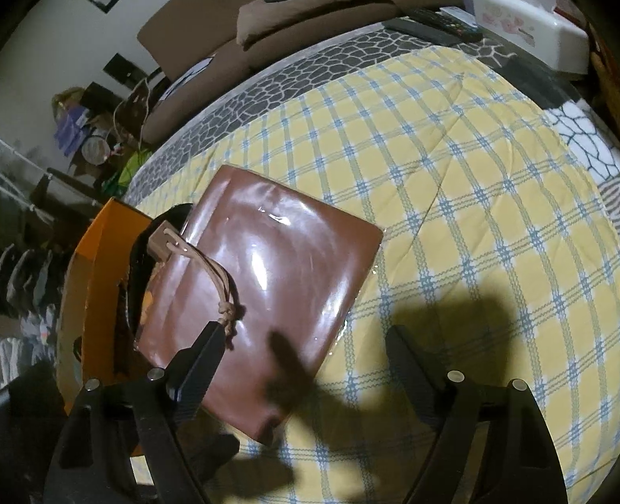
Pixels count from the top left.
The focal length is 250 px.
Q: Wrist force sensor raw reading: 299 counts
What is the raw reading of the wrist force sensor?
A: The wrist force sensor's raw reading is 299 counts.
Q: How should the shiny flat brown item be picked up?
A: Grip it gently by an edge
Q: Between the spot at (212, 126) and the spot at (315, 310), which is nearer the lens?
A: spot at (315, 310)
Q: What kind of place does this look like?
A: A home living area
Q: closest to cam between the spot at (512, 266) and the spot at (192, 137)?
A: spot at (512, 266)
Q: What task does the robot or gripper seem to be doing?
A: Handling a flat brown item beside an open box
